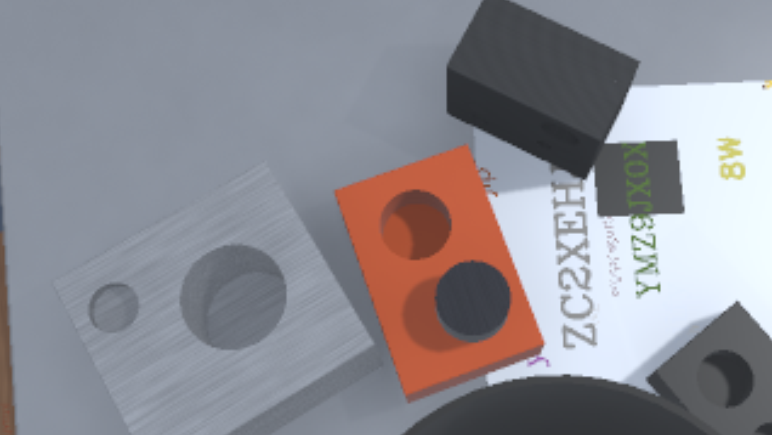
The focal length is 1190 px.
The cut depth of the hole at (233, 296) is 6 centimetres.
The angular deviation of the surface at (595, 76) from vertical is 90°.
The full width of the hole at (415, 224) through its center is 4 centimetres.
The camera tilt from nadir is 15°.
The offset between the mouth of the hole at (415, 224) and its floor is 3 centimetres.
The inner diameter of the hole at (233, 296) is 5 centimetres.
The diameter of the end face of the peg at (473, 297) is 4 centimetres.
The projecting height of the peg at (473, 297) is 2 centimetres.
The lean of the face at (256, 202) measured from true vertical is 90°.
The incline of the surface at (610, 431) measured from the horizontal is 80°.
